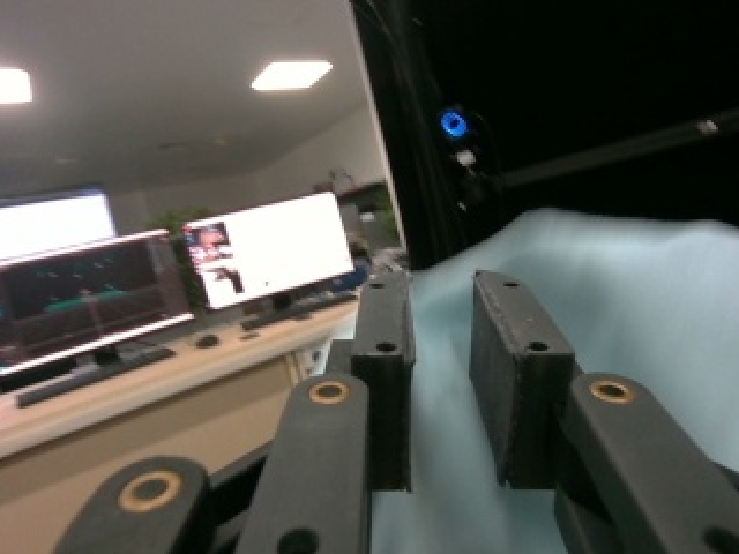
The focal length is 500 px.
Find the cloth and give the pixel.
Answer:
[693, 335]

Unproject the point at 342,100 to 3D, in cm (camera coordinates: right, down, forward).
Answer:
(-29.1, -199.5, 566.0)

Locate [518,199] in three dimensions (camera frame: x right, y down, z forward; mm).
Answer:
(416, -215, 1369)

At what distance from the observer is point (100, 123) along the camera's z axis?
4631 millimetres

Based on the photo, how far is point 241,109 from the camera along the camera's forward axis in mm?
5191

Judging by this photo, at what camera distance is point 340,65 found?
4810 mm

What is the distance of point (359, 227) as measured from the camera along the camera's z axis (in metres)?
6.309

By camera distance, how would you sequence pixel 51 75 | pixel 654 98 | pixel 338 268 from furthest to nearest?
pixel 51 75, pixel 338 268, pixel 654 98

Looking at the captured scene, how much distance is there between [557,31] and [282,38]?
134.63 inches

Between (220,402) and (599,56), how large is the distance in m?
1.379

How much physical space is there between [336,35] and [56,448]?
385.4 centimetres

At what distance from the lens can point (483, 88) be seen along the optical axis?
1.341m

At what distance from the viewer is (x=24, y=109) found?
4.066 meters

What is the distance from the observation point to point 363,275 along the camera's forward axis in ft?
7.125

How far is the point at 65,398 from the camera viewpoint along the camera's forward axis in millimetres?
1515

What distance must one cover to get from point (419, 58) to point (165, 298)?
4.056 feet

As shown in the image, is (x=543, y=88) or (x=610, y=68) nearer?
(x=610, y=68)

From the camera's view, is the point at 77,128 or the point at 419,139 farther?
the point at 77,128
